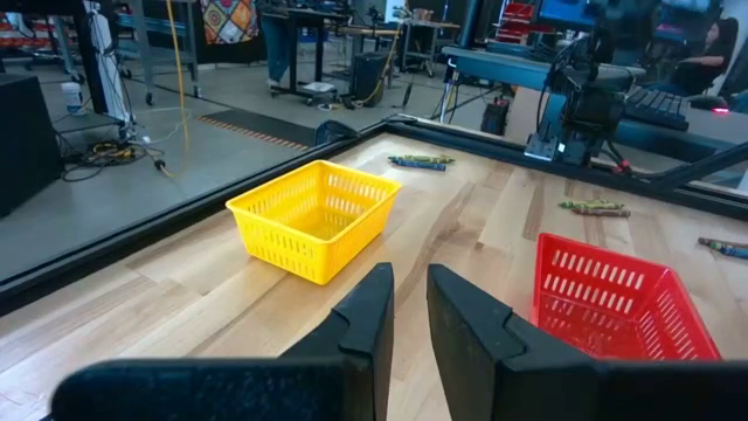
1. How wide is the yellow basket @ (310,216), so I know how far to open the claw in meters? Just the number.
0.129
2. Distance of the red basket @ (614,308) from the lens in meters? Just the number.
0.341
